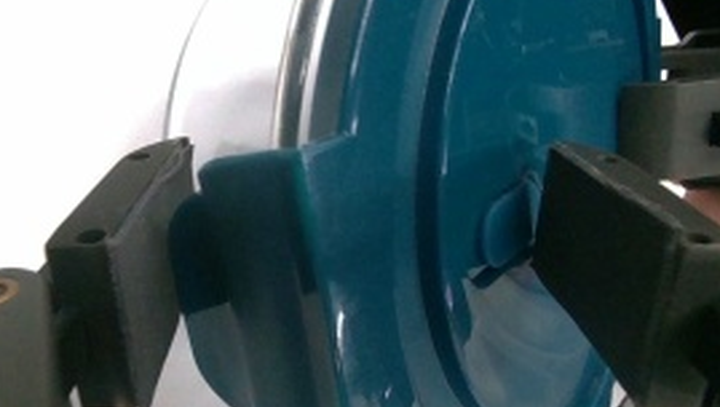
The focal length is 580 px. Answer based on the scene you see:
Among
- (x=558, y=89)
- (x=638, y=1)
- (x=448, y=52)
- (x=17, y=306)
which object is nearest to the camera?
(x=17, y=306)

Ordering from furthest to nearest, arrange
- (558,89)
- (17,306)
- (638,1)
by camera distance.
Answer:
(638,1)
(558,89)
(17,306)

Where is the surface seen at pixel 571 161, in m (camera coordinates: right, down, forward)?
(0.033, -0.006, 0.092)

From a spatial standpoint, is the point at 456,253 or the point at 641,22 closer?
the point at 456,253

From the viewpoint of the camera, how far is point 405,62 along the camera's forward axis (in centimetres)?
8.4

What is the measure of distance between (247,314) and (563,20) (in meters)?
0.087

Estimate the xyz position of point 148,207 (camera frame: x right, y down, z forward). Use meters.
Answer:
(-0.030, 0.001, 0.081)

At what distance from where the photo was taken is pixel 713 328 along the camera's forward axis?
7.1 centimetres

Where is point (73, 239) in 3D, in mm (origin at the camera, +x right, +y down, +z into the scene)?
(-36, 5, 71)

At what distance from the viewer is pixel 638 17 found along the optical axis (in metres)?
0.155

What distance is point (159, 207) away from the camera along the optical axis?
84 millimetres

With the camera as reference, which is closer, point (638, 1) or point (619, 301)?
point (619, 301)

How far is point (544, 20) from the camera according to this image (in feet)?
0.373

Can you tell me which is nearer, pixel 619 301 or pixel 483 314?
pixel 619 301

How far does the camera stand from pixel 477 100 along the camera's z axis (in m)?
0.097

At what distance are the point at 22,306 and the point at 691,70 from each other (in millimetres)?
197

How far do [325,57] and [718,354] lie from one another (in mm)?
61

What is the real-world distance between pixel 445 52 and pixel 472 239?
0.103ft

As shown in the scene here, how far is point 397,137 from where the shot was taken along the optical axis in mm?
85

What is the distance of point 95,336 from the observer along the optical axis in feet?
0.238

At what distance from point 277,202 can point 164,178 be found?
0.022 m

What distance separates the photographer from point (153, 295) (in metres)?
0.081

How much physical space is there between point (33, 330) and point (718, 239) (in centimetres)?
8.0
